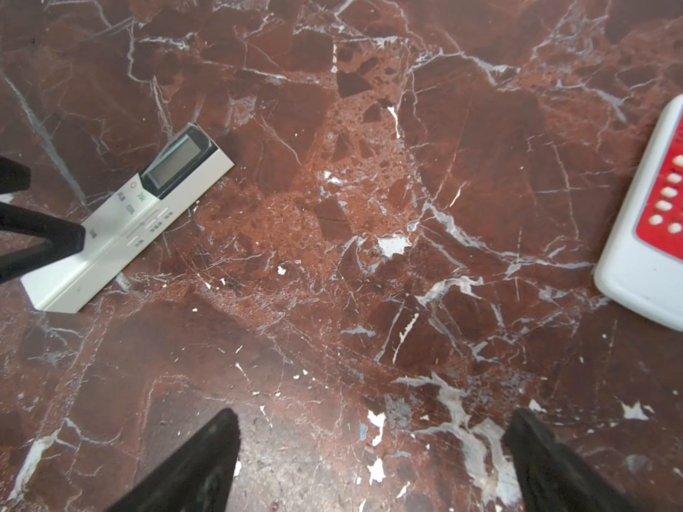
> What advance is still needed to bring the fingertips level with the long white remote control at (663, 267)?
0.073 m
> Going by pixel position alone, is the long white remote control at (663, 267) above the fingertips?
yes
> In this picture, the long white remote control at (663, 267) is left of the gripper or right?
right
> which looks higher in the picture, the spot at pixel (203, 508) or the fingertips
the fingertips
